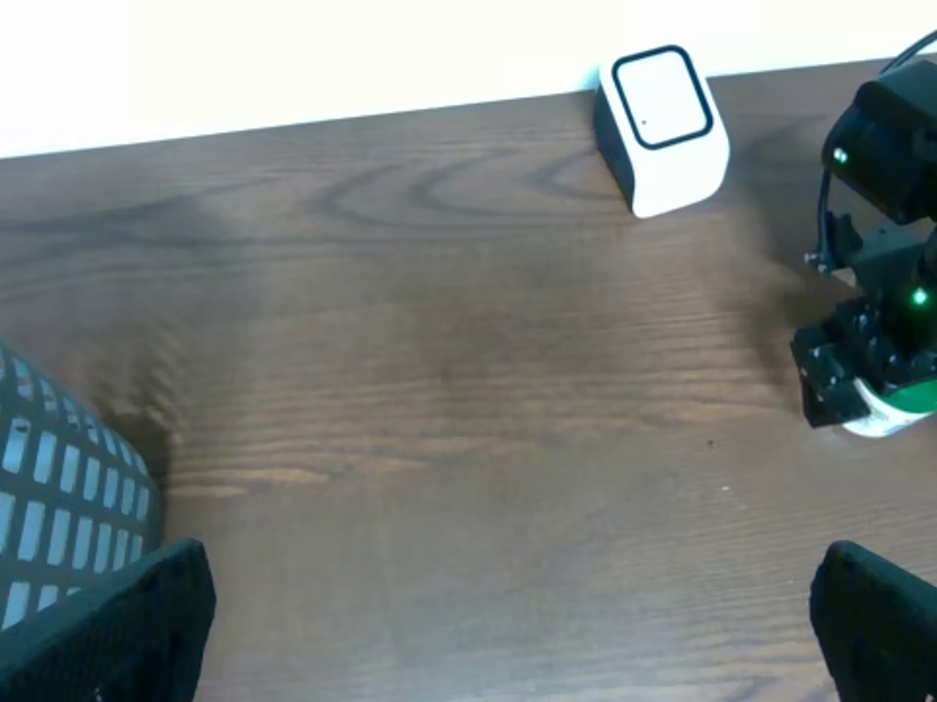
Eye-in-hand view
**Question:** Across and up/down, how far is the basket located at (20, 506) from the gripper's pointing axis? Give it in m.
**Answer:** Left by 0.223 m, down by 0.118 m

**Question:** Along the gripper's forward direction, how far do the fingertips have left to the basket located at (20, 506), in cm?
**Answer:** 15.6 cm

